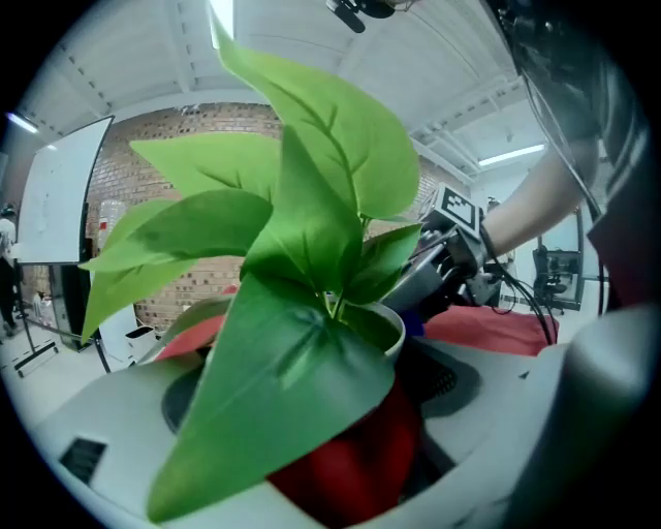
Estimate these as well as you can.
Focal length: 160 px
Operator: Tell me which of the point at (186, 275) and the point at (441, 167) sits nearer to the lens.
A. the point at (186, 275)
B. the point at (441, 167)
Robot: A
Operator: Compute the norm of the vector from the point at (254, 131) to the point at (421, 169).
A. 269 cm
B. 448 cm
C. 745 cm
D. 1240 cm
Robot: A
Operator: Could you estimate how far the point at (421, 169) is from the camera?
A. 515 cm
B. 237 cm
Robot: B
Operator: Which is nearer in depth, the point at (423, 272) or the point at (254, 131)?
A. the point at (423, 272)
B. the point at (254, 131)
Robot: A
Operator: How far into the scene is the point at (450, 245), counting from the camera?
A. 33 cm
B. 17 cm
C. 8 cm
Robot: B
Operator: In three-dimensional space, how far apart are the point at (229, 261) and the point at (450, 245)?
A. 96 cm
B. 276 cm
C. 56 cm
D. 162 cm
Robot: D
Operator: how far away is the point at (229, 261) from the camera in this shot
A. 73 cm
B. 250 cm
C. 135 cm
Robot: C
